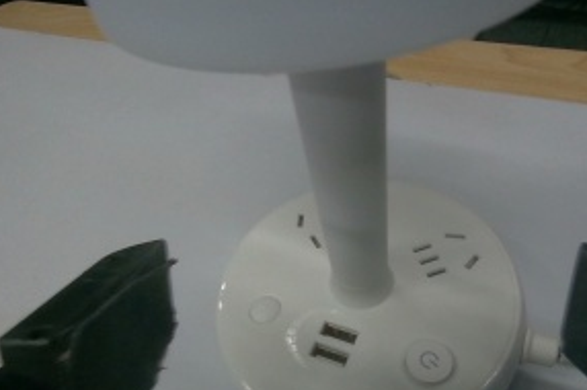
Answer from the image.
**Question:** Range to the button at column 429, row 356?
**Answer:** 14.8 centimeters

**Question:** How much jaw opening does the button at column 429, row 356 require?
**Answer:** 1.5 centimeters

